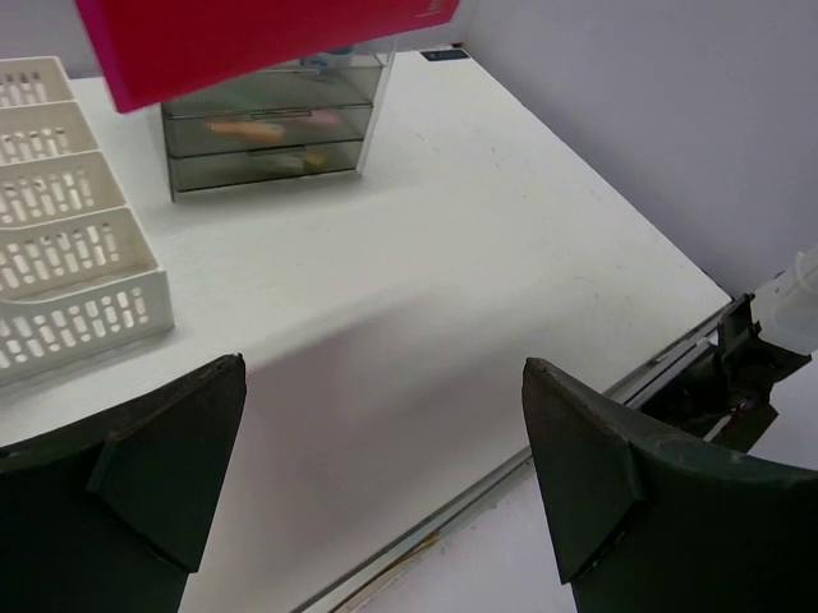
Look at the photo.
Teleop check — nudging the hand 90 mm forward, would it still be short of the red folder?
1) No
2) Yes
2) Yes
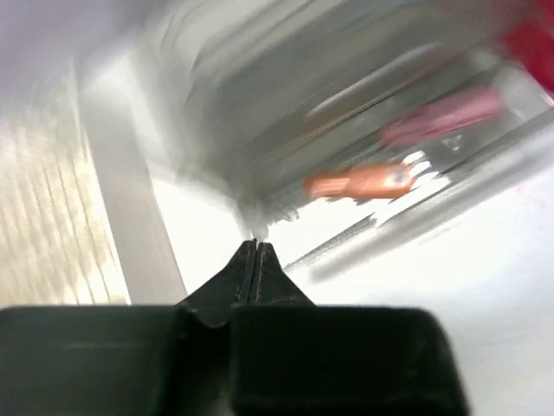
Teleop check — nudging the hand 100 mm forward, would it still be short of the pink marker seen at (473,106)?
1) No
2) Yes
2) Yes
